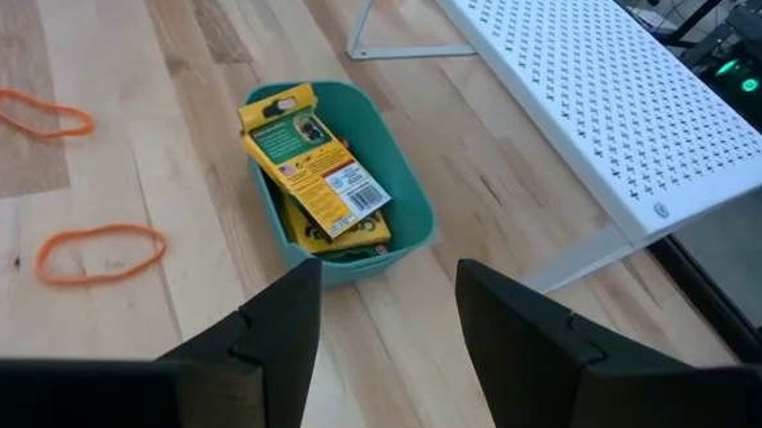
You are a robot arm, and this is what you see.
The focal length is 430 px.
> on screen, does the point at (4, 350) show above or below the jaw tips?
Below.
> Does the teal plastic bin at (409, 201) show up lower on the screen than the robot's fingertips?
No.
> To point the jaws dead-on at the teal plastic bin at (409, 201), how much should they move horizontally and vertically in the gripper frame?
Right by 1.3 in / down by 2.1 in.
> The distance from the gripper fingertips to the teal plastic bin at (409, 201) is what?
About 8.3 in.
